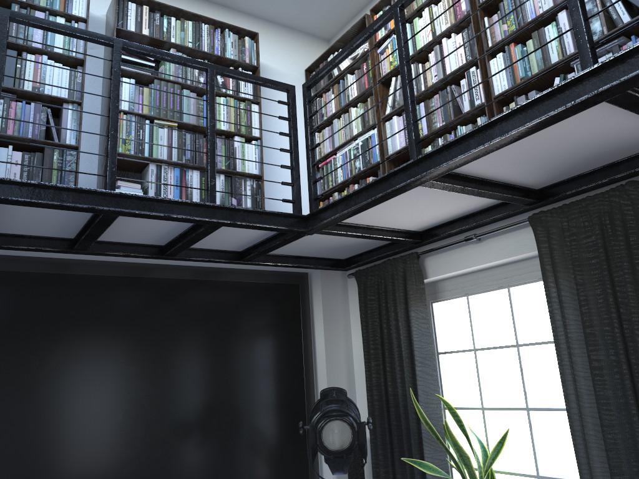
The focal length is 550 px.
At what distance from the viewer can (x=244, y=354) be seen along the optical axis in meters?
3.85

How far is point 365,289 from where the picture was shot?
4003 mm

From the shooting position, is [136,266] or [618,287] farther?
[136,266]

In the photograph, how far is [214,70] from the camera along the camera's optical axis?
309cm

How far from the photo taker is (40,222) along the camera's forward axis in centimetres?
292

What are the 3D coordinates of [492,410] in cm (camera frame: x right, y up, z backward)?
(101, -113, -323)

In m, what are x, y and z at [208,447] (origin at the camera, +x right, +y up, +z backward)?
(-0.71, -1.47, -3.54)

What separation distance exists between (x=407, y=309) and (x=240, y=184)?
1391 mm

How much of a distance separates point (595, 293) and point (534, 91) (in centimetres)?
101

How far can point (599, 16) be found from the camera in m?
2.49

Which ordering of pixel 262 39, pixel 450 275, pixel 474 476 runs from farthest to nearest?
pixel 262 39 > pixel 450 275 > pixel 474 476

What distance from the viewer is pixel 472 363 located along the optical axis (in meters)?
3.41

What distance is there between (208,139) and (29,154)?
103 centimetres

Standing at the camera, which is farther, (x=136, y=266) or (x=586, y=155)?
(x=136, y=266)

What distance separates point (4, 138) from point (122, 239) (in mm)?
837

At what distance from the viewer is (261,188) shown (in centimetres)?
382

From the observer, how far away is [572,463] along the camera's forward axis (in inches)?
111

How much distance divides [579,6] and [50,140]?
9.31 feet

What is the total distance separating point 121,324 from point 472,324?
2.18m

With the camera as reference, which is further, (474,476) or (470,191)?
(474,476)

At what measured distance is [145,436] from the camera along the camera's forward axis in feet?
11.0

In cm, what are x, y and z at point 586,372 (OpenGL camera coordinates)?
(123, -72, -254)

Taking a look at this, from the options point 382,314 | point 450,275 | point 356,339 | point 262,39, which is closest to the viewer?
point 450,275
